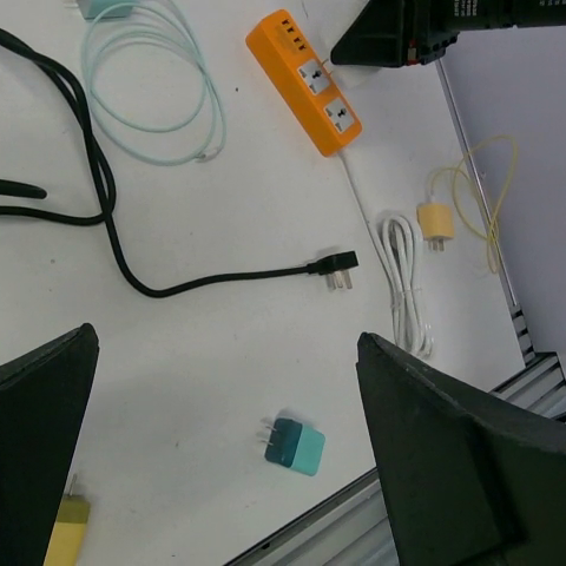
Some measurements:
Pushing the yellow plug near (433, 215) in a straight line until it touches the teal adapter near (295, 445): which way does the yellow plug travel in the camera's view, left or right?

Left

If you swept your gaze across the photo from one side edge to the other, which edge, right or left, should you start from to reach the yellow plug as late as possible?

Left

A horizontal line sweeps down the photo from the top edge. Which of the yellow plug or the teal adapter near (295, 445) does it touch first?

The yellow plug

